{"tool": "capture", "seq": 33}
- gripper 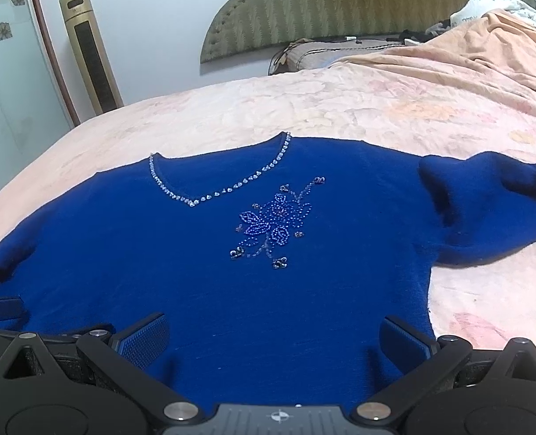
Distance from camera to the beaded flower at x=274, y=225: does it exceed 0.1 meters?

yes

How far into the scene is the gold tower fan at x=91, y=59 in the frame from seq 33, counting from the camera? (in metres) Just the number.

1.126

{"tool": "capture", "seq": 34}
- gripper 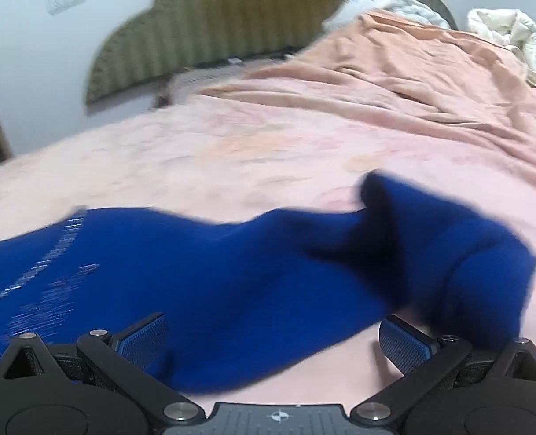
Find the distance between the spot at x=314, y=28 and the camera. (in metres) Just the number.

1.390

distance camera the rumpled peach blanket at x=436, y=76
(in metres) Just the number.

0.480

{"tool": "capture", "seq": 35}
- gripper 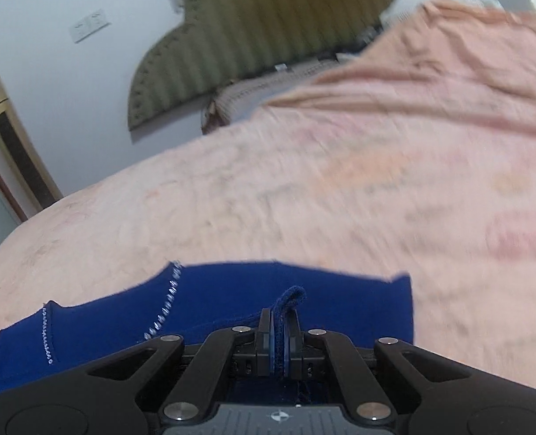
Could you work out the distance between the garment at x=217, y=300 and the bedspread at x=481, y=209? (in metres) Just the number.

0.215

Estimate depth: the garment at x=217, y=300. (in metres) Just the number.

0.234

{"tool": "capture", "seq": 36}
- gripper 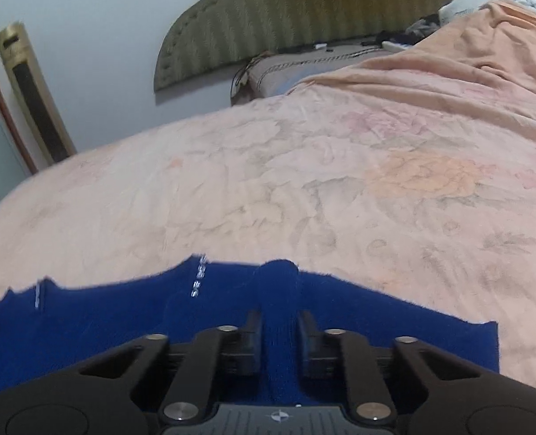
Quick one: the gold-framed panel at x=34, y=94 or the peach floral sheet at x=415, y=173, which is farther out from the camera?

gold-framed panel

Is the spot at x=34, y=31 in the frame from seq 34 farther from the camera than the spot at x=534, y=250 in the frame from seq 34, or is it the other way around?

spot at x=34, y=31 in the frame from seq 34

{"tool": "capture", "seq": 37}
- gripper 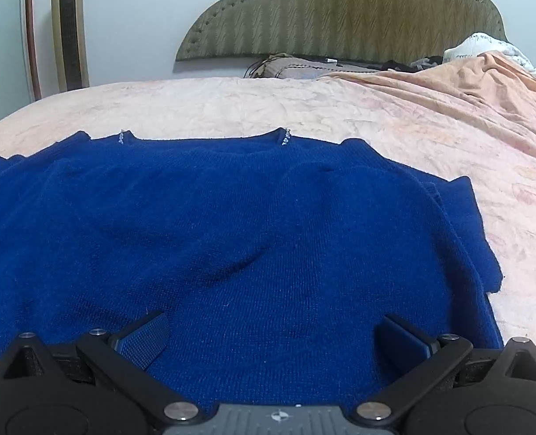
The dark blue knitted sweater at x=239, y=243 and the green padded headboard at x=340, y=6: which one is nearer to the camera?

dark blue knitted sweater

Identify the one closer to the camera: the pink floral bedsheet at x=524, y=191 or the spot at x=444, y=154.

pink floral bedsheet at x=524, y=191

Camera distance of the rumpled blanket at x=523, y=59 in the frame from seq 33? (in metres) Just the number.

0.460

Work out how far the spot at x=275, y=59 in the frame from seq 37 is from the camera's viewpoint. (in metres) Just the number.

1.268

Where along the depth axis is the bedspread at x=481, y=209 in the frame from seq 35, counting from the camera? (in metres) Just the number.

0.216

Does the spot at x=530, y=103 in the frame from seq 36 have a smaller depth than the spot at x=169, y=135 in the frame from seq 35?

yes

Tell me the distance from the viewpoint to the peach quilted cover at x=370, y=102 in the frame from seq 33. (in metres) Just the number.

0.465

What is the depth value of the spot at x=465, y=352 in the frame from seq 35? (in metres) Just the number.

0.139

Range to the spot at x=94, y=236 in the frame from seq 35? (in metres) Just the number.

0.433

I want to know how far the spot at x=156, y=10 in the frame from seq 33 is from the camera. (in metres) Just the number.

1.246

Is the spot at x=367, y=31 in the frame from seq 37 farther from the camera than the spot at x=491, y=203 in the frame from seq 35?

yes

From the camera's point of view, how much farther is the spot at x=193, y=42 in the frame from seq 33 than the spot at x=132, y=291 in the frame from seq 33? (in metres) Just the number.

1.117

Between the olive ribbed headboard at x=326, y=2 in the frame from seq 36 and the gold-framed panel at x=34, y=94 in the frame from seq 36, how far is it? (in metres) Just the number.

1.199

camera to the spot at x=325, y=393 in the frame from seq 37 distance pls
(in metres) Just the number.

0.115

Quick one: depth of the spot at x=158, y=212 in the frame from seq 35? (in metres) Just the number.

0.415

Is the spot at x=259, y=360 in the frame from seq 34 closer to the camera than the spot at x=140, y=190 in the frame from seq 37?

yes

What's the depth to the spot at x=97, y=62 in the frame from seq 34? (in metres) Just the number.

1.187

